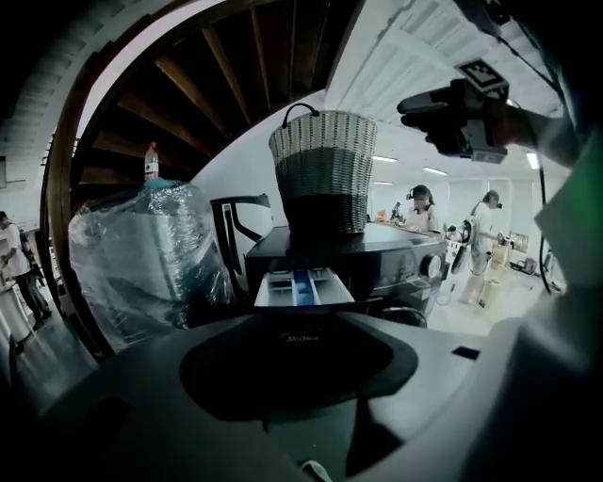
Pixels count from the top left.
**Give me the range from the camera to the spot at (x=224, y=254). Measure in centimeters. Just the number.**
112

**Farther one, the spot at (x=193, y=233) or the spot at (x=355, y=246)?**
spot at (x=193, y=233)

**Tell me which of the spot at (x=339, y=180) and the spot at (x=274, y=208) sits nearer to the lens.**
spot at (x=339, y=180)

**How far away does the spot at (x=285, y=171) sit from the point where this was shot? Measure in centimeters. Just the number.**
49

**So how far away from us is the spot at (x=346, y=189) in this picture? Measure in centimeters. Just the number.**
44

